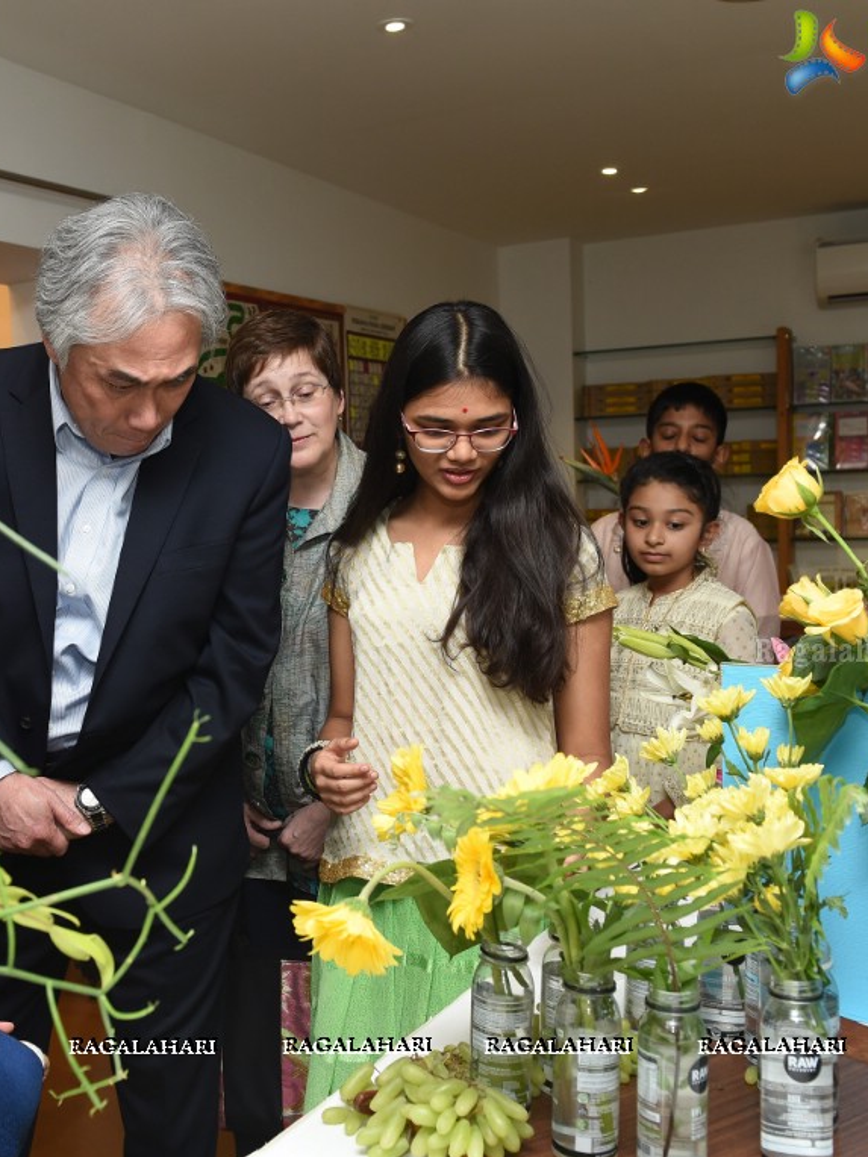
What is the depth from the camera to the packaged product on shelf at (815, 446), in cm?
696.5
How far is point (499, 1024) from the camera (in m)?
1.089
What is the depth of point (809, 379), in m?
6.973
